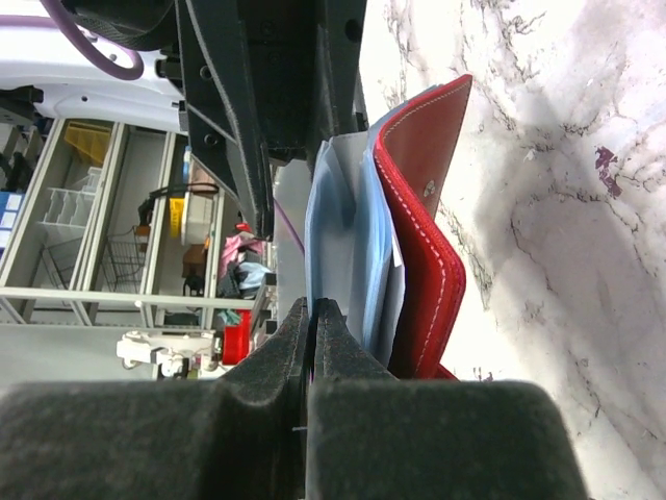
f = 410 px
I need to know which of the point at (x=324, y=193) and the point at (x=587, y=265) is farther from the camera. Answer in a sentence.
It would be the point at (x=587, y=265).
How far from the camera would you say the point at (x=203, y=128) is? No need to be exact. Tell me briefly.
Roughly 7 inches.
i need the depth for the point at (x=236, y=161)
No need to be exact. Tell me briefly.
7 inches, roughly.
